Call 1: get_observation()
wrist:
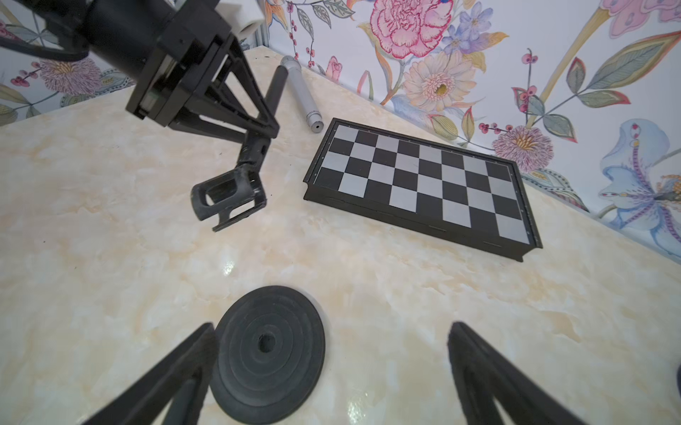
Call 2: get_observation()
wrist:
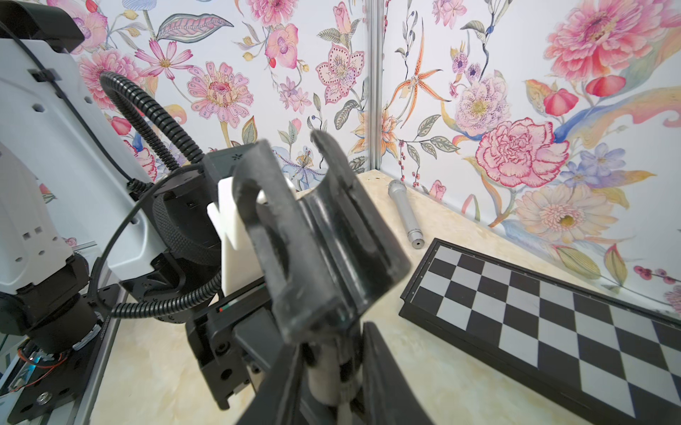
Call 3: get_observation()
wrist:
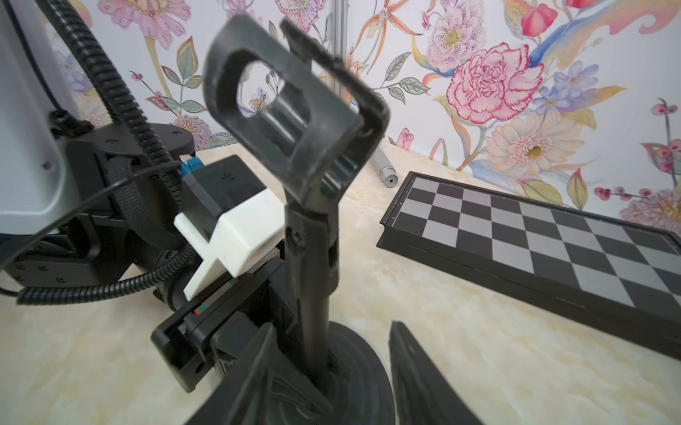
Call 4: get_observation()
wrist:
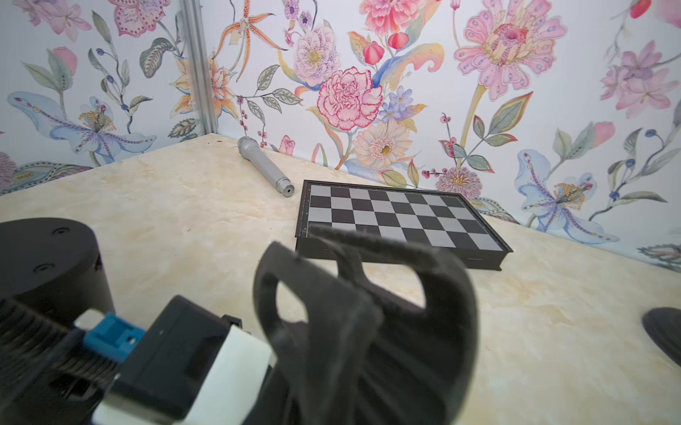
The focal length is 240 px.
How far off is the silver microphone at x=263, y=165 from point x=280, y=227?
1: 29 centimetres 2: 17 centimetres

2

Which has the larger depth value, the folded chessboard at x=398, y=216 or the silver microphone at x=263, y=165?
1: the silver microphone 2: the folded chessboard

1

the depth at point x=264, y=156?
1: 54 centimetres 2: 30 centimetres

1

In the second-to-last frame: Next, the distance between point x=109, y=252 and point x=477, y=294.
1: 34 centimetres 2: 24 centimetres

1

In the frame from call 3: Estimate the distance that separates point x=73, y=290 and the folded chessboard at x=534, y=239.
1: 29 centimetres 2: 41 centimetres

2

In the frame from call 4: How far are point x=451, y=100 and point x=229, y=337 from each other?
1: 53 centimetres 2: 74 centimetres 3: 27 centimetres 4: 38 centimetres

1

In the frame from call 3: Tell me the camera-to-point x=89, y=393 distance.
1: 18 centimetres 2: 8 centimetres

1

